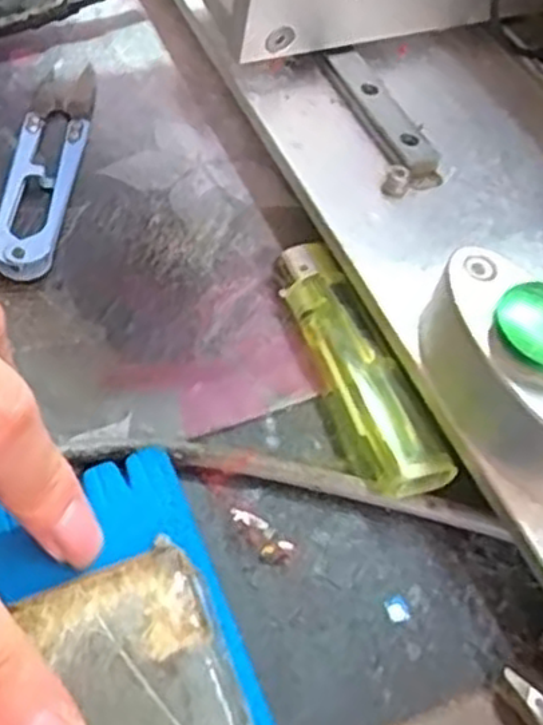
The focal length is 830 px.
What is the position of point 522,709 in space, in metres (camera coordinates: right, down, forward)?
(0.052, 0.072, 0.205)

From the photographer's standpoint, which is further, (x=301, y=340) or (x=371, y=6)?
(x=371, y=6)

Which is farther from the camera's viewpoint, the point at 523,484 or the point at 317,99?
the point at 317,99

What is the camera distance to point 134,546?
0.197 meters

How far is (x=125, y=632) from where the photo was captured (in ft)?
0.604

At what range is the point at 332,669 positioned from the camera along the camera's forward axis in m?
0.205

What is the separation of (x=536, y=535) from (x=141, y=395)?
10.0 cm

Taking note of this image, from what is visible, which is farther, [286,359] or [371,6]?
[371,6]

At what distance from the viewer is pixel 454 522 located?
0.738 feet

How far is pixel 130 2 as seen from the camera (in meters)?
0.321

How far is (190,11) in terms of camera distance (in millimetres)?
295

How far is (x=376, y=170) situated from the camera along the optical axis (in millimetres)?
258

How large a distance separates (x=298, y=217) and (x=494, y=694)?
0.138 meters

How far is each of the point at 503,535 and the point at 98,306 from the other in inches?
4.80

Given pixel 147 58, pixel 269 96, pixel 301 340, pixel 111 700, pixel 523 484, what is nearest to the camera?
pixel 111 700

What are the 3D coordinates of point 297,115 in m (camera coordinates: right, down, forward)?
(0.009, -0.082, 0.270)

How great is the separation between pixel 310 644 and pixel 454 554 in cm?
4.3

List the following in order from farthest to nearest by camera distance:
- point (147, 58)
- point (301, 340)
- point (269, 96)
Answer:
point (147, 58), point (269, 96), point (301, 340)

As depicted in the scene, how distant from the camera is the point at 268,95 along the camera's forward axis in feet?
0.898

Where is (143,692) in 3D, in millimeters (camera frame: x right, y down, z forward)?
(-27, 64, 180)

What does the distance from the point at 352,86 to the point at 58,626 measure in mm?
188

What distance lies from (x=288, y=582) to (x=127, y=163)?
0.468ft

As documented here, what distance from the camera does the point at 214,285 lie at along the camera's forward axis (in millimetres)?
255
